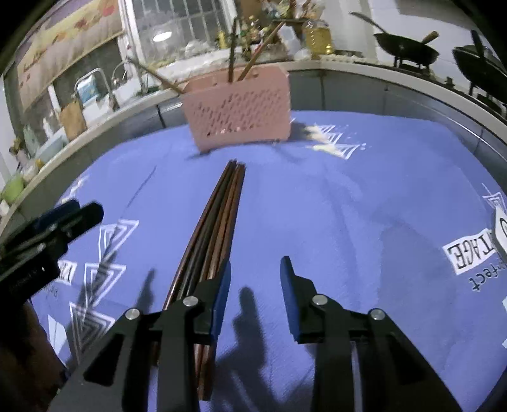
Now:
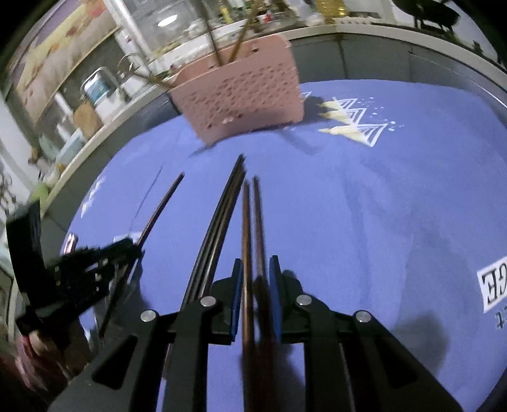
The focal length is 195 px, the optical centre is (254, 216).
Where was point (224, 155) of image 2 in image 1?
[217, 161]
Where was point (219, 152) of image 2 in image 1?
[213, 158]
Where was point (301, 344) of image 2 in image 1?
hidden
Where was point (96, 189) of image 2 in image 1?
[78, 186]
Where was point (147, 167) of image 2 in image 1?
[138, 168]
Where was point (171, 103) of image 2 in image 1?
[159, 116]
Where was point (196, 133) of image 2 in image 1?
[194, 140]
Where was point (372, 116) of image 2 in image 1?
[347, 139]
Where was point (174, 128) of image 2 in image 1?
[164, 137]
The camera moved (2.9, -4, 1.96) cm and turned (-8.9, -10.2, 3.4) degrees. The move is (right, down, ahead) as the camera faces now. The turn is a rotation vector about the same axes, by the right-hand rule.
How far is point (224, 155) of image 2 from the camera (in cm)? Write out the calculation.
Match in image 1: (217, 161)
Lens distortion: small
Corrected for the turn = (217, 161) rotated by (8.9, 10.2, -3.4) degrees = (247, 129)
Disparity in y = 129 - 155 = -26 px
Pixels from centre = 129 - 216 = -87 px
Depth = (focal length * move down - pixels from centre * move ahead) / disparity = (195 * (-4) - (-87) * 1.96) / (-26) = (-780 - (-170.52)) / (-26) = -609.48 / (-26) = 23.4 cm
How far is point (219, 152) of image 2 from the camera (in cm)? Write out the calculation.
Match in image 1: (213, 158)
Lens distortion: small
Corrected for the turn = (213, 158) rotated by (8.9, 10.2, -3.4) degrees = (243, 127)
Disparity in y = 127 - 152 = -25 px
Pixels from centre = 127 - 216 = -89 px
Depth = (focal length * move down - pixels from centre * move ahead) / disparity = (195 * (-4) - (-89) * 1.96) / (-25) = (-780 - (-174.44)) / (-25) = -605.56 / (-25) = 24.2 cm
